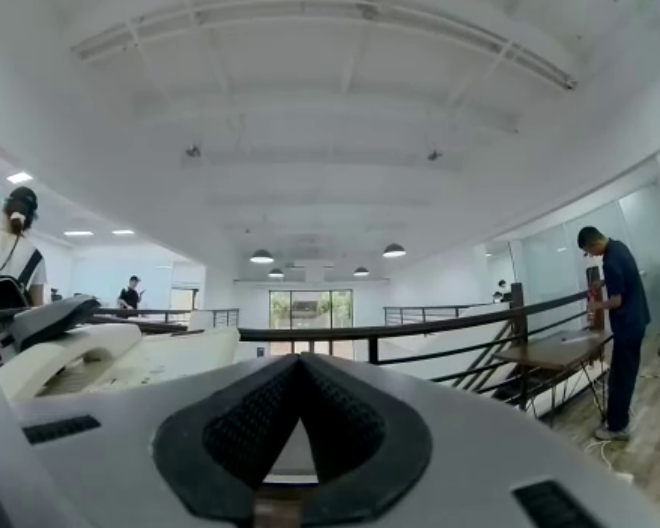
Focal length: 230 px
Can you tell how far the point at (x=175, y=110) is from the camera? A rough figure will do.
It's 220 centimetres away.
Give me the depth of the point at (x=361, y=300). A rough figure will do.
That's 847 centimetres.
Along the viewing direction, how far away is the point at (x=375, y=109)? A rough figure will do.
Roughly 260 centimetres.
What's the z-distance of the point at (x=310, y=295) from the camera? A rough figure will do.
The depth is 825 centimetres.
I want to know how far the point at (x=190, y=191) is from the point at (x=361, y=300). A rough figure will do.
665 centimetres
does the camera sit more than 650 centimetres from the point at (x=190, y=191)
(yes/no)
No.
